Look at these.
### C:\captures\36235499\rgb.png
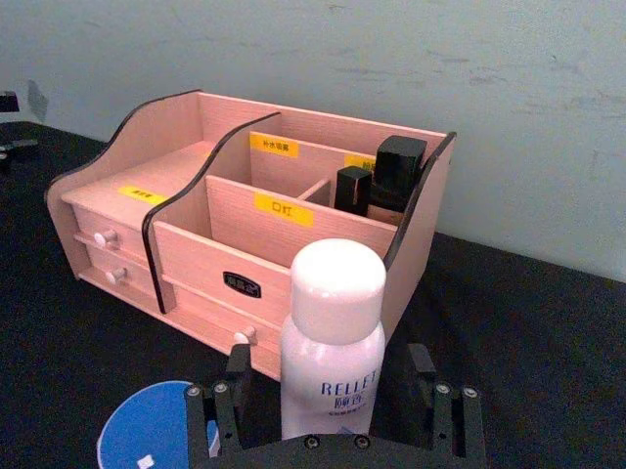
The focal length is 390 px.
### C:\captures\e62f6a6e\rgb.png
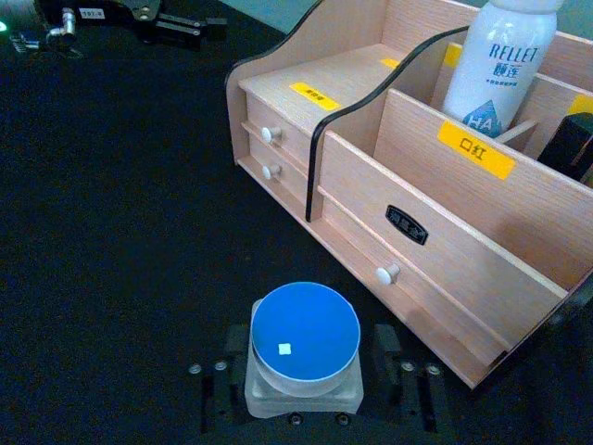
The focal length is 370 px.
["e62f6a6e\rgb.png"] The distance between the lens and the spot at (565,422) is 20.3 cm.
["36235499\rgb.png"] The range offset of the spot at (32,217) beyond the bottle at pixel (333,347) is 30.8 cm.
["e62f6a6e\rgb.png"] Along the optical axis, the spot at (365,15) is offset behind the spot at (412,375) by 21.2 cm.
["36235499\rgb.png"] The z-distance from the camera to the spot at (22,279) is 35.3 cm.
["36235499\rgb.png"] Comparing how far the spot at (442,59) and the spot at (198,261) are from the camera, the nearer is the spot at (198,261).
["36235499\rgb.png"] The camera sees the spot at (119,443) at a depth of 17.3 cm.
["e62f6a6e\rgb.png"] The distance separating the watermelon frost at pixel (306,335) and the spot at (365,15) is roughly 31.8 cm.
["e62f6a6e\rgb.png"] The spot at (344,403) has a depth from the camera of 15.8 cm.
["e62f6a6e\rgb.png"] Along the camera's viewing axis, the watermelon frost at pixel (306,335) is 15.3 cm out.
